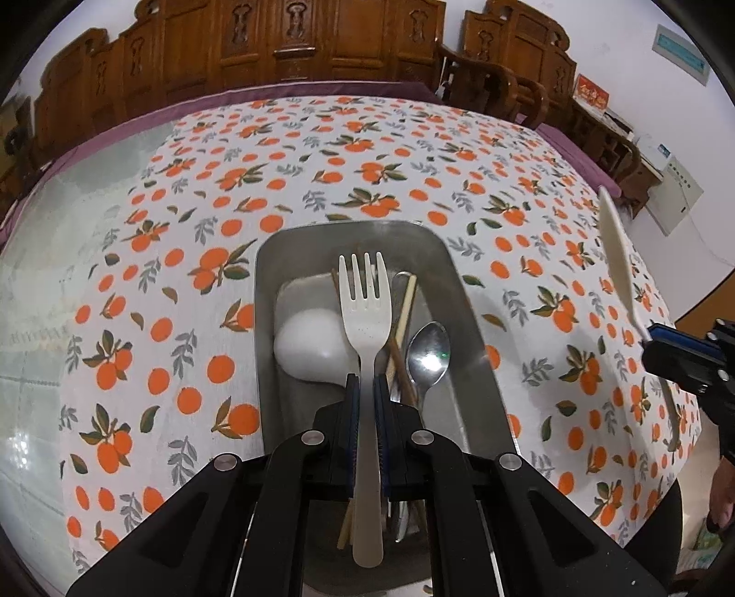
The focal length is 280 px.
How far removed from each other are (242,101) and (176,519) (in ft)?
3.40

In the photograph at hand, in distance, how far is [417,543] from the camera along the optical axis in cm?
13.1

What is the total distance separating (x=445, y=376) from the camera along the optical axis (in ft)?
0.63

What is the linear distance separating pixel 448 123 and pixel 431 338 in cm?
45.9

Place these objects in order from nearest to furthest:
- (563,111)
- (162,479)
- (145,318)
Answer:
(162,479) → (145,318) → (563,111)

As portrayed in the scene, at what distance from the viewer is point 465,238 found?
10.45 inches

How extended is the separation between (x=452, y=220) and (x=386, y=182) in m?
0.09

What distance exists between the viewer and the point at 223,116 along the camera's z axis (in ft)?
1.22

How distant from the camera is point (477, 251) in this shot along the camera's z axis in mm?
258

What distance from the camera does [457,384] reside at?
0.598 ft

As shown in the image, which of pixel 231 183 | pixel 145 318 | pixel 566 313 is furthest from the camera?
pixel 231 183

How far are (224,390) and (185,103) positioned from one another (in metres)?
1.17

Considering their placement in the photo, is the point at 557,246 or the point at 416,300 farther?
the point at 557,246

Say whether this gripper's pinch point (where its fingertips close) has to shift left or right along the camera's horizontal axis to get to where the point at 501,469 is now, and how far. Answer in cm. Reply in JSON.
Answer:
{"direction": "right", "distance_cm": 3.7}

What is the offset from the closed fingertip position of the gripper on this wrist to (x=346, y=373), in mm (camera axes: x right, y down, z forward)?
(-12, 1, 34)

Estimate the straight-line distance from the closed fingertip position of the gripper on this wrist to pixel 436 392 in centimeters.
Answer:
7.4

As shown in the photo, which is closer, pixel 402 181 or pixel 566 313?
pixel 566 313

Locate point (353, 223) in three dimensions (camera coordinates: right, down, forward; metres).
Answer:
(-0.009, -0.059, 0.181)

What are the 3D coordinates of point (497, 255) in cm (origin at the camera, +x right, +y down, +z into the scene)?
(13.2, -5.8, 26.0)

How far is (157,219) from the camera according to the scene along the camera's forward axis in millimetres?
236

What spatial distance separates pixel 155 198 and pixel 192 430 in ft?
0.92

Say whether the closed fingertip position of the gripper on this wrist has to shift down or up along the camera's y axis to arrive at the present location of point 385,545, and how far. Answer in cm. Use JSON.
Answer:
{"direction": "down", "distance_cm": 10.6}

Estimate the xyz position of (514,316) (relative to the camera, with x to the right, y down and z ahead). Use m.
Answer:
(0.130, 0.003, 0.226)

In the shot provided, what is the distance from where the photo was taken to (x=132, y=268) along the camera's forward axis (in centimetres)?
20.2

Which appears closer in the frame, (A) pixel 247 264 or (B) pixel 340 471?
(B) pixel 340 471

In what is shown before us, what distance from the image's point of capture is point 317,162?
303mm

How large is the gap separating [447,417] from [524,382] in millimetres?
76
